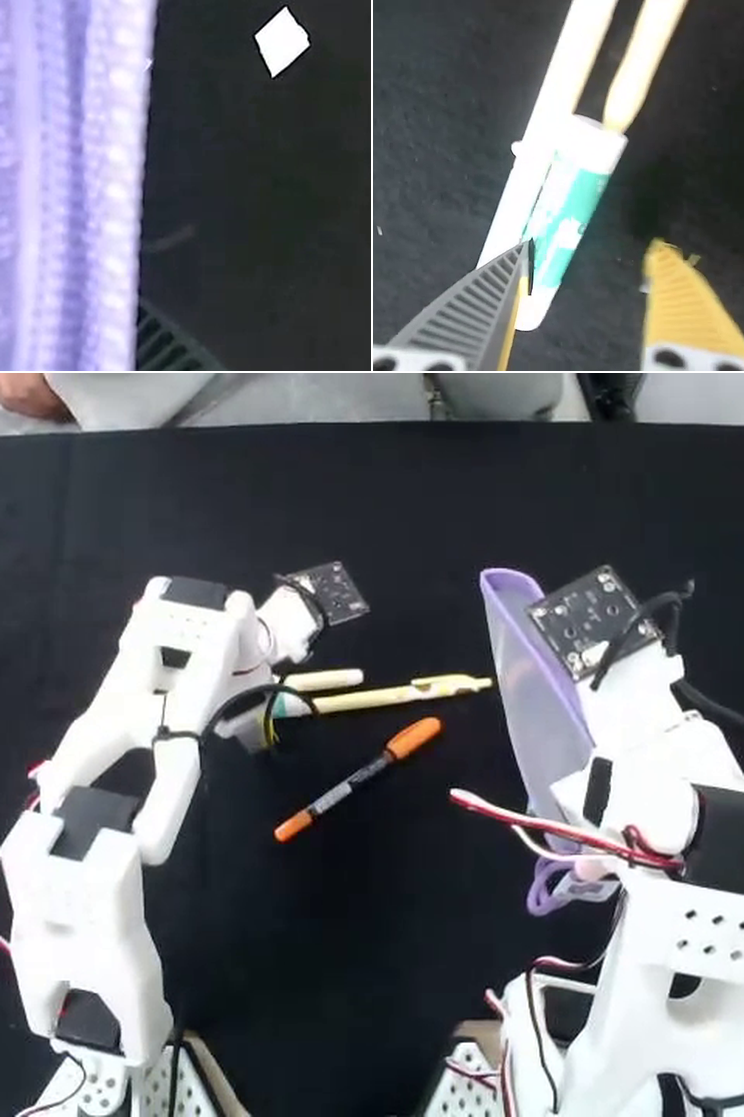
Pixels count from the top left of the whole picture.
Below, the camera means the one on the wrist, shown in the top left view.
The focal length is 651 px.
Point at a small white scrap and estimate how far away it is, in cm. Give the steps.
Pixel: (282, 38)
Edges: (263, 57), (298, 24)
Span in the image = sqrt((298 - 263)^2 + (57 - 24)^2) = 48 px
True span: about 2.2 cm
Depth = focal length * true span / span in the image = 651 * 2.2 / 48 = 29.8 cm
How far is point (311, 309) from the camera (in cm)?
31.0
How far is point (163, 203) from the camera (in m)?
0.29
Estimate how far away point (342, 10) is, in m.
0.30
